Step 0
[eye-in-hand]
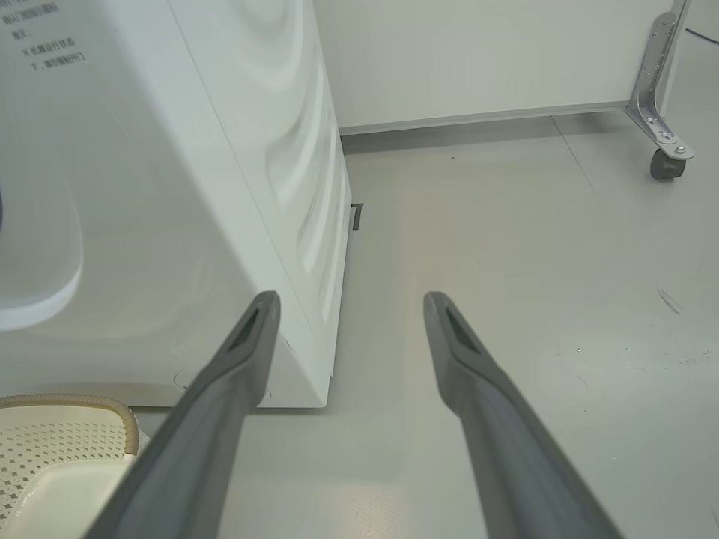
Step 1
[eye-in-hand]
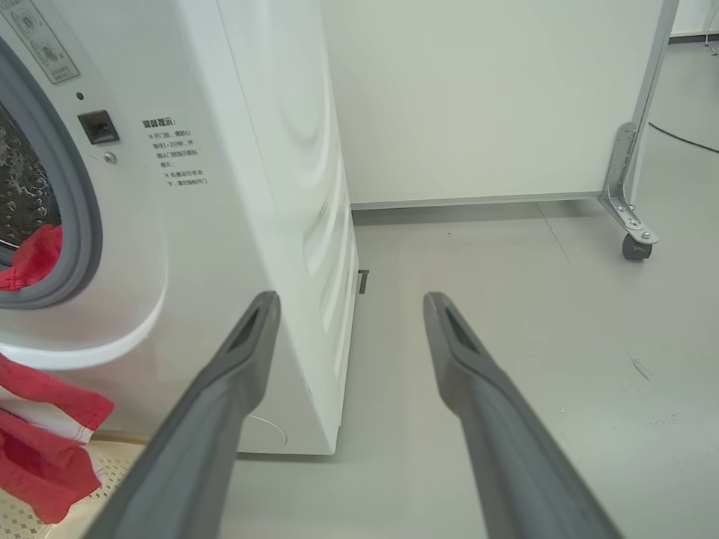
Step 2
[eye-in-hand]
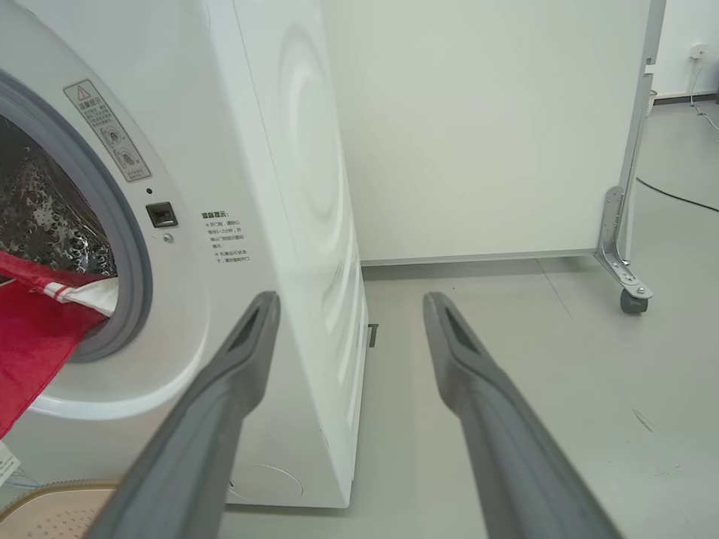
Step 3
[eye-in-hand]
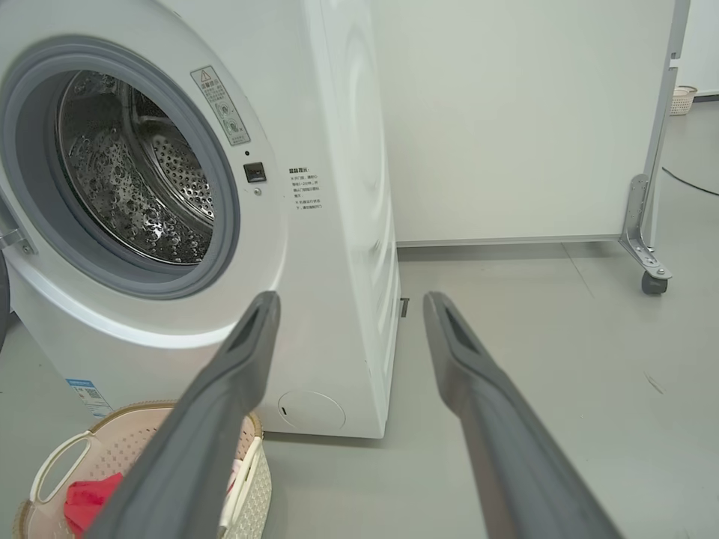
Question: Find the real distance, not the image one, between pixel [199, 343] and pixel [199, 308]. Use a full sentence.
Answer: A straight line from pixel [199, 343] to pixel [199, 308] would be 55 millimetres long.

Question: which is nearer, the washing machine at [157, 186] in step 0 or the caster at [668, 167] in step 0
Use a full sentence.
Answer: Between the washing machine at [157, 186] in step 0 and the caster at [668, 167] in step 0, the lens is nearest to the washing machine.

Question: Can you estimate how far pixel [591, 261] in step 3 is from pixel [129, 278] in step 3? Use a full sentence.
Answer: The Euclidean distance from pixel [129, 278] in step 3 to pixel [591, 261] in step 3 measures 1088 millimetres.

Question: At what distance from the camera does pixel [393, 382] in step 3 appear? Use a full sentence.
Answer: Relative to the camera, pixel [393, 382] in step 3 sits at a depth of 730 millimetres.

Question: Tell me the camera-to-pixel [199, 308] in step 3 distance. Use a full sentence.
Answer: Pixel [199, 308] in step 3 sits 519 millimetres from the camera.

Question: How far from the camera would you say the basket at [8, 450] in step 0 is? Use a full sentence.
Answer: The depth of the basket at [8, 450] in step 0 is 407 millimetres.

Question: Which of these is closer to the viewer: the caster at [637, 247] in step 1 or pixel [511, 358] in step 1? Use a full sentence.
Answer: Looking at the caster at [637, 247] in step 1 and pixel [511, 358] in step 1, the camera sits closer to pixel [511, 358] in step 1.

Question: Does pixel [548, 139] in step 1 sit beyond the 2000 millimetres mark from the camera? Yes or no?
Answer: no

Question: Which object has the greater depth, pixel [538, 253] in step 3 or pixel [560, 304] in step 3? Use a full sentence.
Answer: Of pixel [538, 253] in step 3 and pixel [560, 304] in step 3, the more remote from the camera is pixel [538, 253] in step 3.

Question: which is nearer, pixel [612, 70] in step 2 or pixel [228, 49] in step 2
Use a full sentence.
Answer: Of pixel [612, 70] in step 2 and pixel [228, 49] in step 2, the shallower in depth is pixel [228, 49] in step 2.

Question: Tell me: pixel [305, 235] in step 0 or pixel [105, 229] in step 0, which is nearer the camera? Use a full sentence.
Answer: Of pixel [105, 229] in step 0 and pixel [305, 235] in step 0, the one nearer the lens is pixel [105, 229] in step 0.

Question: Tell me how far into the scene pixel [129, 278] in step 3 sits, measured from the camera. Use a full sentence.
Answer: Along the camera's viewing axis, pixel [129, 278] in step 3 is 524 millimetres out.

